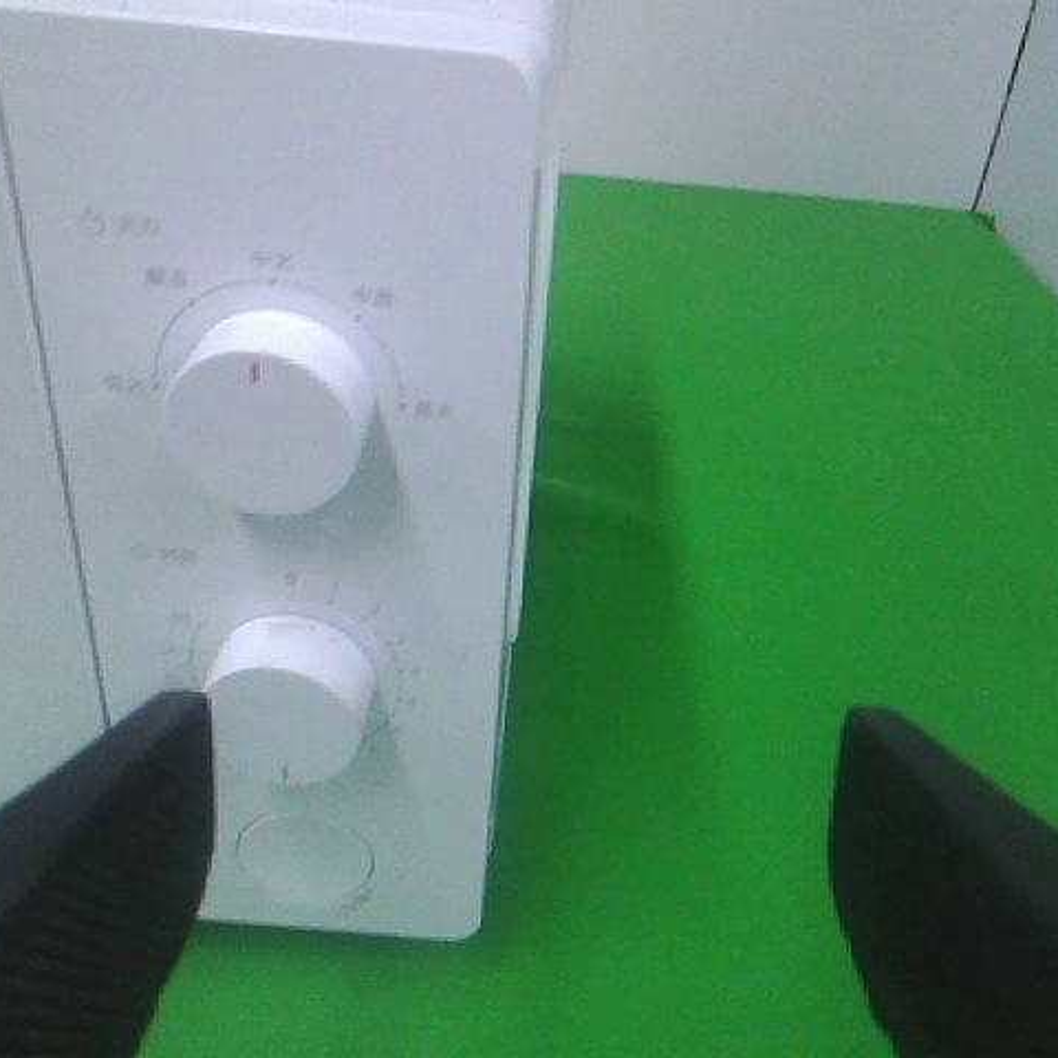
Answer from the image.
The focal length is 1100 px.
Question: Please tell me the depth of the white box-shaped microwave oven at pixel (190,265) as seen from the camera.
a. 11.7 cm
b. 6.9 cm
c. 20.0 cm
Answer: c.

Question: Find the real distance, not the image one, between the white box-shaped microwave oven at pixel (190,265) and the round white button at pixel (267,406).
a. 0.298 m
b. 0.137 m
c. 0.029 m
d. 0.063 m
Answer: c.

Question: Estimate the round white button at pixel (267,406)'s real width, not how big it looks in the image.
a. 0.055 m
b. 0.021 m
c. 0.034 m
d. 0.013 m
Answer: c.

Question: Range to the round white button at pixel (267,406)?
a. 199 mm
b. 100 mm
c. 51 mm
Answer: a.

